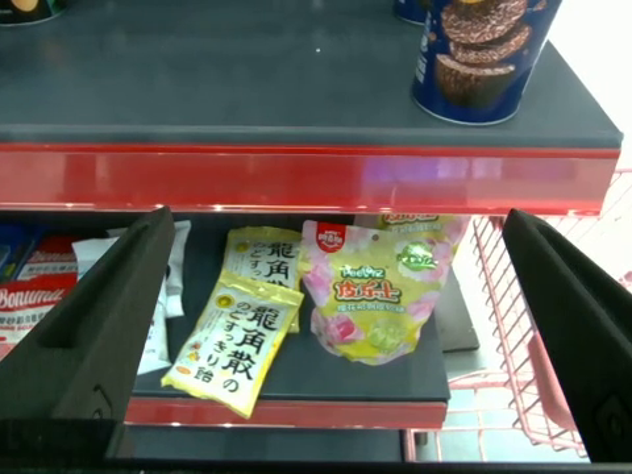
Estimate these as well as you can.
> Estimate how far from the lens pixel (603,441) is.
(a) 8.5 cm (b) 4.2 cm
a
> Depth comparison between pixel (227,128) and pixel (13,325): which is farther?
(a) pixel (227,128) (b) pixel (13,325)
b
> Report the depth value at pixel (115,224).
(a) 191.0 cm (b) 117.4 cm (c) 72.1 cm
c
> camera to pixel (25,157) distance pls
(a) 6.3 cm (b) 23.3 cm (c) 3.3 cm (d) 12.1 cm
b
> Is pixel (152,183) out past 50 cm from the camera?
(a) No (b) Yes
a
